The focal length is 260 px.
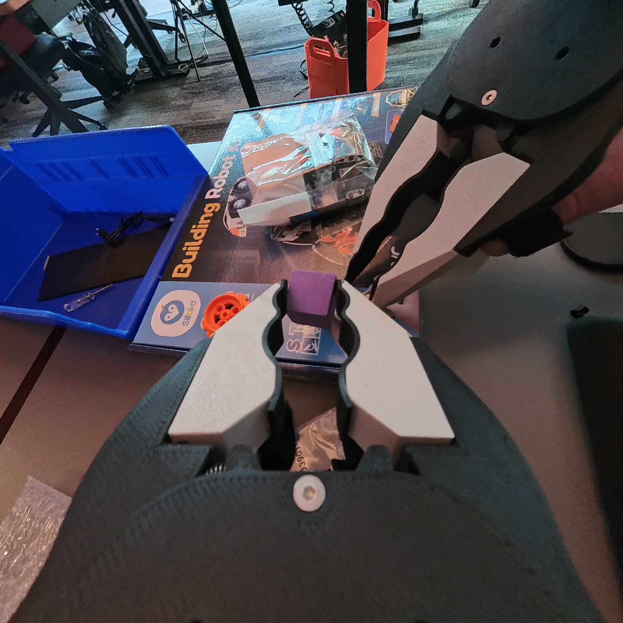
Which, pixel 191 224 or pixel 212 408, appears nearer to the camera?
pixel 212 408

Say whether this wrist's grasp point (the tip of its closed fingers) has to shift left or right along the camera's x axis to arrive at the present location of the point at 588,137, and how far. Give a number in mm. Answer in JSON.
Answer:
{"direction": "right", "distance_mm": 96}

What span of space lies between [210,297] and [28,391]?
0.26m

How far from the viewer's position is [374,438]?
0.07 meters

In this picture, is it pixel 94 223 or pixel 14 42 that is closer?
pixel 94 223

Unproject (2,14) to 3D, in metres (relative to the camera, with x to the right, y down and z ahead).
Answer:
(-1.343, -1.294, 1.137)

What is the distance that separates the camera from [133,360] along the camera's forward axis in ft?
0.90

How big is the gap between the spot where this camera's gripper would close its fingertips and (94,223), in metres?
0.41

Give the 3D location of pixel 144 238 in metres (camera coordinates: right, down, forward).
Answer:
(-0.221, -0.097, 0.346)

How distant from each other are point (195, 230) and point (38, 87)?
2249 mm

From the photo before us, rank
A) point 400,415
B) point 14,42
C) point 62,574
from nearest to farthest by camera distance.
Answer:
point 62,574 → point 400,415 → point 14,42

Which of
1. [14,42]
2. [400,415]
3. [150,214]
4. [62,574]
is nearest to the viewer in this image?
[62,574]

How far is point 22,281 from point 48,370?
0.549ft

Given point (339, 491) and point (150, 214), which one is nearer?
point (339, 491)

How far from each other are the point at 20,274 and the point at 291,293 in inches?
17.84

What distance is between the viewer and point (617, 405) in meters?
0.17

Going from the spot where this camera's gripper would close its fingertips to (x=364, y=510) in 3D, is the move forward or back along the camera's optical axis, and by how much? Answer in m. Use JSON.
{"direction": "back", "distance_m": 0.105}

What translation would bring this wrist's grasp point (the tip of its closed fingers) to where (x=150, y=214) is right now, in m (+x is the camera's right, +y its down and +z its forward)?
(-0.227, -0.121, 0.218)

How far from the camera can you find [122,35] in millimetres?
2501

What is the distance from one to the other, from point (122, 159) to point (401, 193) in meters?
0.33

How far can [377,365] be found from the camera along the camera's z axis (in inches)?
3.23

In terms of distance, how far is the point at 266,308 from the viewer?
10.9cm

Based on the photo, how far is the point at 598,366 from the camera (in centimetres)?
17.9

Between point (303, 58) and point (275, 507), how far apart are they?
2719 millimetres

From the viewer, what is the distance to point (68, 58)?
6.533 ft

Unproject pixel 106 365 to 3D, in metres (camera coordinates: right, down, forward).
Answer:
(-0.218, 0.057, 0.278)

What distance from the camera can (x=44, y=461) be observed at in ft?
0.81
